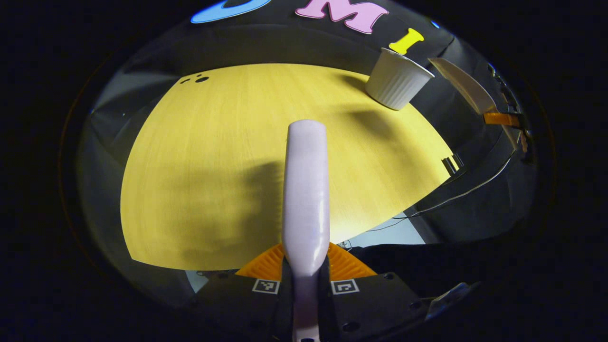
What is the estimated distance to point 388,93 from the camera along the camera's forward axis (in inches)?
15.02

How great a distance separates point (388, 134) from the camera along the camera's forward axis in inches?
13.60

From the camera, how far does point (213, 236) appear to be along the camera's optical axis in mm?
161

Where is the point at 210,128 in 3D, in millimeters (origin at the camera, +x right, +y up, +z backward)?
(-184, 99, -246)

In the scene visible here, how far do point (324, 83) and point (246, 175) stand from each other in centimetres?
43.3

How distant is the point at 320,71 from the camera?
493 millimetres

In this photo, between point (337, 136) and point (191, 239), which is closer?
point (191, 239)

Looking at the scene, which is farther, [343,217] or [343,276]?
[343,217]

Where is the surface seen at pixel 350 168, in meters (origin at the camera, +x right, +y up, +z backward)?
(0.082, 0.010, -0.261)

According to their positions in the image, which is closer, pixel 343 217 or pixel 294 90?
pixel 343 217

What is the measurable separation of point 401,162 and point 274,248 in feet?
1.088

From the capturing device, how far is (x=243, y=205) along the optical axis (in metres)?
0.192

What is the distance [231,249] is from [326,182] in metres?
0.159

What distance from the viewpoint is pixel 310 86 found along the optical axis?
1.280 ft

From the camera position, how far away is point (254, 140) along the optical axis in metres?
0.249

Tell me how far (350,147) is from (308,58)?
1.910 ft

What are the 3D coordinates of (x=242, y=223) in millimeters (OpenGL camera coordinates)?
(-80, -76, -179)

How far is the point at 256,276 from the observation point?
0.244 ft

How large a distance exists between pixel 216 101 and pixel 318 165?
1.129 ft

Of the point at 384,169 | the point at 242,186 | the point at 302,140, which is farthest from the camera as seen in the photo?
the point at 384,169

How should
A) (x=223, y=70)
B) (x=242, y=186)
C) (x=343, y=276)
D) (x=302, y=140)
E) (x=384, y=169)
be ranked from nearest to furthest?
(x=343, y=276), (x=302, y=140), (x=242, y=186), (x=384, y=169), (x=223, y=70)

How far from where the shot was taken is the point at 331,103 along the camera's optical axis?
1.174 ft

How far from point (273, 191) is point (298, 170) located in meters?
0.106
